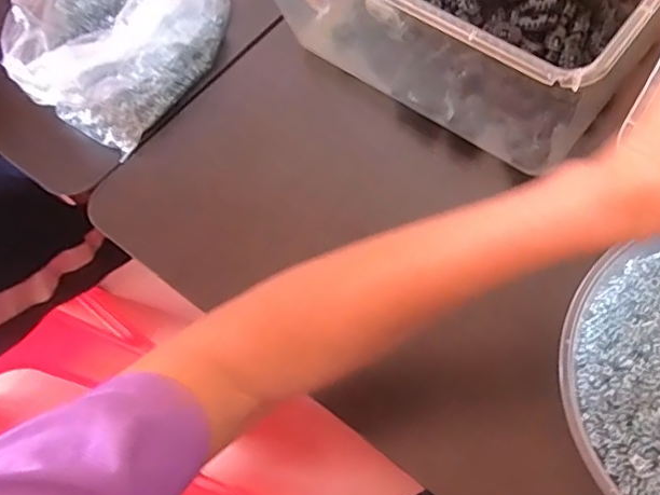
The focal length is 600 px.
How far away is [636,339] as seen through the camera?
351 millimetres

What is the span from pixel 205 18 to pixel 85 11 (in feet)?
0.35

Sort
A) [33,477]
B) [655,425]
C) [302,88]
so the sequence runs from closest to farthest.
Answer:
[33,477], [655,425], [302,88]

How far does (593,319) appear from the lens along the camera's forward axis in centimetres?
36.6

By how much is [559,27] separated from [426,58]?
105 millimetres

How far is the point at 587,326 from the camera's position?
0.37m

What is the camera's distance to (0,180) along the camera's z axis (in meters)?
0.86

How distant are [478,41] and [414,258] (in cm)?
14.1

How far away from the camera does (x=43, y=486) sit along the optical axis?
0.23 metres

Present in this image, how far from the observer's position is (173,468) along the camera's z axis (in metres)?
0.25

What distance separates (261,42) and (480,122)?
8.76 inches

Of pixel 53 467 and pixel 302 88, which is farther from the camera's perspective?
pixel 302 88

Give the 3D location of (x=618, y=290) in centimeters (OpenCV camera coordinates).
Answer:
(19.3, 2.9, 37.2)

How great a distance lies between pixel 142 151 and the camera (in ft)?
1.76

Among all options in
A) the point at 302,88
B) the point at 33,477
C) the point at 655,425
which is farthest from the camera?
the point at 302,88

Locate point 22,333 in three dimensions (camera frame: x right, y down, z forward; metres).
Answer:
(-0.371, 0.112, 0.836)

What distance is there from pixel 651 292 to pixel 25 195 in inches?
30.70

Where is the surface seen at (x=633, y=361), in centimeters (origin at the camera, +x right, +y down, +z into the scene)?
(19.0, 7.2, 34.5)

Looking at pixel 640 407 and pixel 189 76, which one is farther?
pixel 189 76

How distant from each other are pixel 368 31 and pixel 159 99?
0.18 metres

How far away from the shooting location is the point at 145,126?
1.799 ft

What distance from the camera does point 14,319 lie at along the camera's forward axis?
2.658 feet
